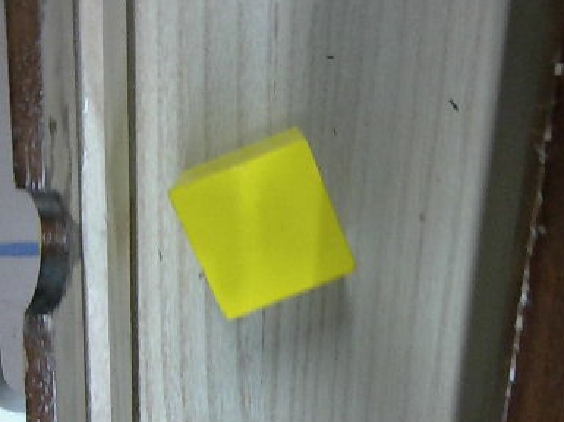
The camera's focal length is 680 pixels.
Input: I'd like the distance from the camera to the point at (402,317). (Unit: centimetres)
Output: ~29.2 cm
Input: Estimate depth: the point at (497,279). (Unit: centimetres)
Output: ~28.9 cm
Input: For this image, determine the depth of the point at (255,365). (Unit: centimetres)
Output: ~29.3 cm
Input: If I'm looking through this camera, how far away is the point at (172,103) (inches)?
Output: ~10.5 in
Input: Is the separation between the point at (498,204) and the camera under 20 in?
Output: yes
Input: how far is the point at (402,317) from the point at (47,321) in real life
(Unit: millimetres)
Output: ~147 mm
